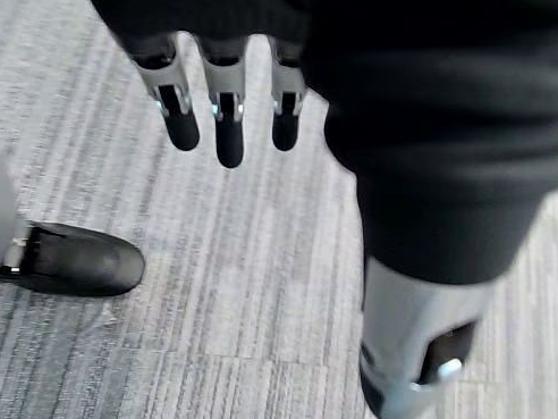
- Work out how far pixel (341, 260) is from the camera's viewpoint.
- 0.511 m
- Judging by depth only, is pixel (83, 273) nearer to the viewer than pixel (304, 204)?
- yes
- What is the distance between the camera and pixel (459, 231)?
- 0.054 m
